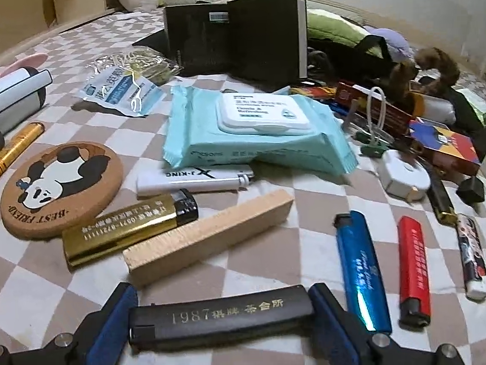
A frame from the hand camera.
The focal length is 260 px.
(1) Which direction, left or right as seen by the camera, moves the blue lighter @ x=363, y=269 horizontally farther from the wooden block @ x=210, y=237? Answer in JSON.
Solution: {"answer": "right"}
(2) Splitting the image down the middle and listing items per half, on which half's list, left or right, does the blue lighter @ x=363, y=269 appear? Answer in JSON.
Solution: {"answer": "right"}
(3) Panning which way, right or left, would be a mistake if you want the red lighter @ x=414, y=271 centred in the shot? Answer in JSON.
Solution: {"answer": "left"}
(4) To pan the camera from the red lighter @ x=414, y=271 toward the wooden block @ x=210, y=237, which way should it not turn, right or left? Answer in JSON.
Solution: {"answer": "right"}
